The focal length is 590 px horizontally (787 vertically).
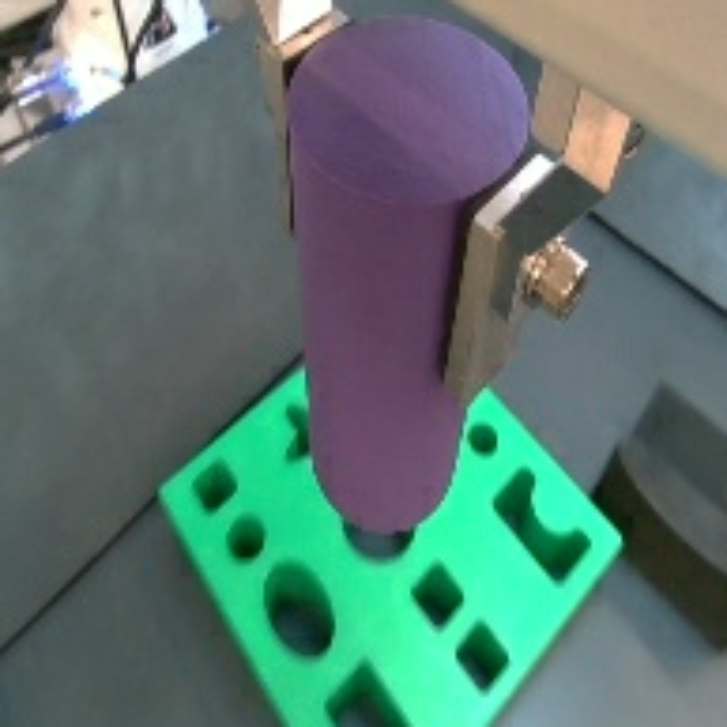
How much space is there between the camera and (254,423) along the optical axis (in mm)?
434

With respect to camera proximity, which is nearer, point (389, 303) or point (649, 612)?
point (389, 303)

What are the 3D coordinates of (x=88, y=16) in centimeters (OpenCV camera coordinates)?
(-25.7, -24.2, 55.2)

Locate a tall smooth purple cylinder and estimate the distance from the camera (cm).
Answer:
(386, 273), 11.7 cm

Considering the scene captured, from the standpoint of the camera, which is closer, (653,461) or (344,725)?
(344,725)

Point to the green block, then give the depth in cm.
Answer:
[393, 612], 37.0 cm

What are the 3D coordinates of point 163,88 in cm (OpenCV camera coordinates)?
(-15.2, -15.7, 45.2)

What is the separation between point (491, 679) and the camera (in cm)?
38.9

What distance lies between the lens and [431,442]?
0.156 meters

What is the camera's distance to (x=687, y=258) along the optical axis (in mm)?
589

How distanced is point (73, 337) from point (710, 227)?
1.955ft

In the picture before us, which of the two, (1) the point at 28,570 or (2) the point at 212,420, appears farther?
(2) the point at 212,420

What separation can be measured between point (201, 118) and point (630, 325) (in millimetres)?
406

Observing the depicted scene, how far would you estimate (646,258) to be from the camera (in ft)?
1.974

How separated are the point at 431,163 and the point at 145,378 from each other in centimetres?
38.2

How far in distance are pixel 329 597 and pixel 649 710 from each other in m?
0.225

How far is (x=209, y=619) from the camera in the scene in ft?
1.352

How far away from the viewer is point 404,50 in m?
0.130

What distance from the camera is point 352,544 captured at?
442 mm
